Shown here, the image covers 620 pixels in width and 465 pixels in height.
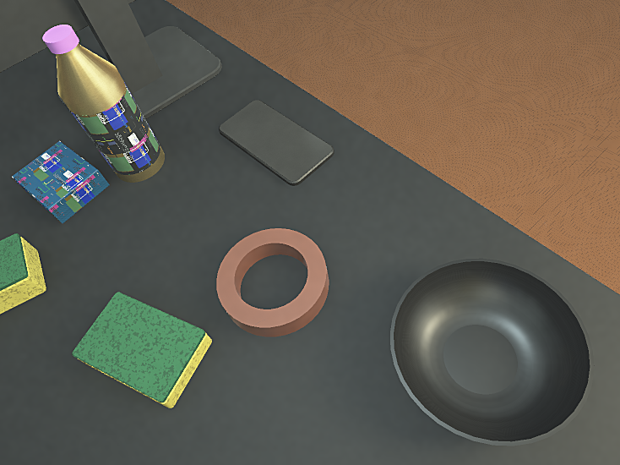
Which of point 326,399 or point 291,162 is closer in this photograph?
point 326,399

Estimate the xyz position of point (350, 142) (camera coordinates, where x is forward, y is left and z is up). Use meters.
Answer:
(0.603, -0.052, 0.114)

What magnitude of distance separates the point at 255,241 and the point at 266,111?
21.9cm

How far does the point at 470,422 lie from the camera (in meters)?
0.392

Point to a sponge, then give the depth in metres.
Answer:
[144,348], 0.457 metres

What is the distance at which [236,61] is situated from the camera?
0.729 m

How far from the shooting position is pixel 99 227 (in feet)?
1.915

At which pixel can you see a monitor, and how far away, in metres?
[108, 13], 0.615 metres

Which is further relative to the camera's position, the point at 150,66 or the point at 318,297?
the point at 150,66

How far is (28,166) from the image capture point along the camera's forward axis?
2.021ft

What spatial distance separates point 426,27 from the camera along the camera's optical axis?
86.52 inches

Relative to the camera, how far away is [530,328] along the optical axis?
433 mm

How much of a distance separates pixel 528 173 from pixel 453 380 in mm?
1437

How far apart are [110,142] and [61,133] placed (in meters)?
0.190

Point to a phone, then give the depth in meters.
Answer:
(276,142), 0.610 meters

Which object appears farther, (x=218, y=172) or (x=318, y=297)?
(x=218, y=172)

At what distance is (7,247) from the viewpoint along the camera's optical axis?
53.4 cm

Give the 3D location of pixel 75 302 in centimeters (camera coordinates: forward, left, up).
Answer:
(52.8, 25.8, -7.7)

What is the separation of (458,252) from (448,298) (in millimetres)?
63

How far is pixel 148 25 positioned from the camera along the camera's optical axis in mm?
819
